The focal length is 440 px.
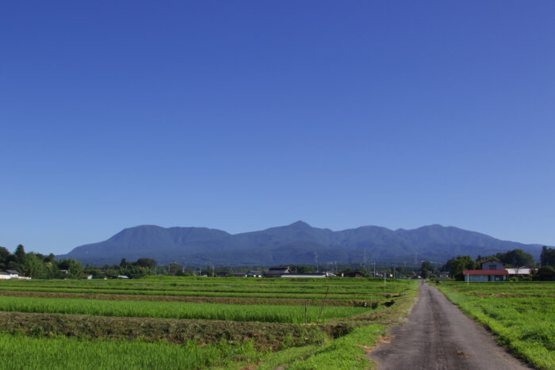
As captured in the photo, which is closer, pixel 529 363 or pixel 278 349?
pixel 529 363

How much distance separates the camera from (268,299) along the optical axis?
45562 mm

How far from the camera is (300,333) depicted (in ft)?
67.2

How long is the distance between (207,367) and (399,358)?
6.48 meters

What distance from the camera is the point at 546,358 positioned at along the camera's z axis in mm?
13633

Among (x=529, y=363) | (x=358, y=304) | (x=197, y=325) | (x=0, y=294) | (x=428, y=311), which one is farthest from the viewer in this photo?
(x=0, y=294)

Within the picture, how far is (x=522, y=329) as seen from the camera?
19.2m

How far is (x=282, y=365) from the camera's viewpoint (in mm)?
13984

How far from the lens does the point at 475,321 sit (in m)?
25.6

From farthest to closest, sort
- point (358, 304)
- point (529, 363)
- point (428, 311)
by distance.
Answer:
1. point (358, 304)
2. point (428, 311)
3. point (529, 363)

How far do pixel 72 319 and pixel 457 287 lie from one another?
71.9 meters

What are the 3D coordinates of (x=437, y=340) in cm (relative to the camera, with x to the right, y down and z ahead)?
(670, 652, 1839)

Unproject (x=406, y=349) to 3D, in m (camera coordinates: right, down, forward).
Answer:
(4.75, 6.08, 16.16)

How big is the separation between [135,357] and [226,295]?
119 feet

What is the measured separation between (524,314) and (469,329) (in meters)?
6.68

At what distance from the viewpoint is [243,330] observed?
20.4 metres

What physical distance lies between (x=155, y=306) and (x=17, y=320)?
38.9 feet

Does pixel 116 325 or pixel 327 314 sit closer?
pixel 116 325

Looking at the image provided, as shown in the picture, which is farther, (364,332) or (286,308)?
(286,308)

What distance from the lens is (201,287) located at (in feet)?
225

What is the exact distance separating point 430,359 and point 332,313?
16.5 m

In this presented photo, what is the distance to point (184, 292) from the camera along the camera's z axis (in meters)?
55.4

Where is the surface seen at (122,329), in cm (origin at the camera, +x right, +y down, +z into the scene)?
(-751, 699, 2123)
